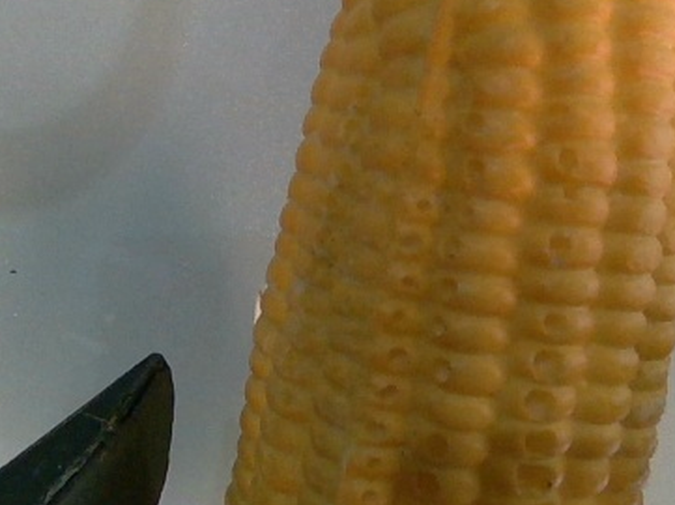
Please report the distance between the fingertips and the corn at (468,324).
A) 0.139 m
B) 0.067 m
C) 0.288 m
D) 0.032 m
D
